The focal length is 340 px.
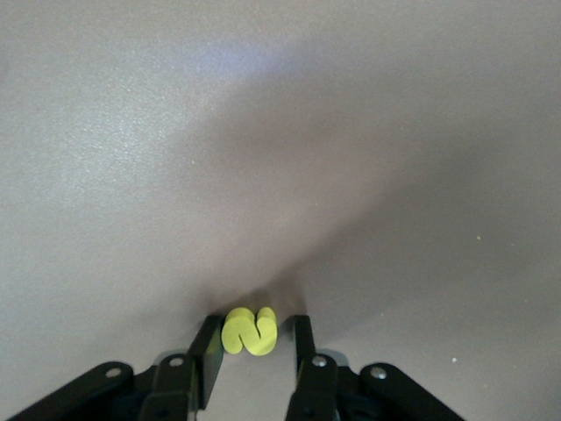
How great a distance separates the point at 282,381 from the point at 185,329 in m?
0.055

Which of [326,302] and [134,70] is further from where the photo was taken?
[326,302]

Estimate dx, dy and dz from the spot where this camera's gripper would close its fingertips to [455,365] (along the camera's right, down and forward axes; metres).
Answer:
(0.097, 0.017, 0.004)

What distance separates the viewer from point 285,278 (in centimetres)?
15.3

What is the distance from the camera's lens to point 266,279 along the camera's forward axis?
0.502 ft

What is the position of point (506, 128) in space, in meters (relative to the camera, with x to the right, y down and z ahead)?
(0.094, -0.035, 0.141)

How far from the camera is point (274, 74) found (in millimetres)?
133

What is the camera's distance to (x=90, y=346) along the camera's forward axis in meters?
0.158

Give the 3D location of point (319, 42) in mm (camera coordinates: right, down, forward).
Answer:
(14, -65, 130)

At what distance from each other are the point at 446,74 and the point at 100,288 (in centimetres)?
17.3

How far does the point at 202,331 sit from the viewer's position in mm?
140

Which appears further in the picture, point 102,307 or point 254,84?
point 102,307

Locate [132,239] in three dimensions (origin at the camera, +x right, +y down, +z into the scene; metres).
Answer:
(-0.065, 0.012, 0.146)

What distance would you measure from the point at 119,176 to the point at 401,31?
12.7cm

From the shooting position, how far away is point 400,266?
0.154 meters

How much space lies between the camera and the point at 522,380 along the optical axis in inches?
6.76

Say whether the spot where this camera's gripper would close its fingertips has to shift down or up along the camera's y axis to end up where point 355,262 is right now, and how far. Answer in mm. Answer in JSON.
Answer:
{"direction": "up", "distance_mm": 37}

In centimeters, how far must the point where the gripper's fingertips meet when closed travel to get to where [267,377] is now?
2.2

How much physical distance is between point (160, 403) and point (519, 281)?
16.1cm

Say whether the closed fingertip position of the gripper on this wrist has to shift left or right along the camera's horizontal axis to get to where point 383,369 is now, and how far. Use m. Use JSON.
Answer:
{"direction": "right", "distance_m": 0.043}

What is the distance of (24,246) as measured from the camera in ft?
0.477

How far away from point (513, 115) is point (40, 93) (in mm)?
191

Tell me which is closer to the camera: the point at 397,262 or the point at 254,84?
the point at 254,84

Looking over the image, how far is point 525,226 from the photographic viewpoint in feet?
0.498

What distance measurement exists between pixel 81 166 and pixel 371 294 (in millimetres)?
137
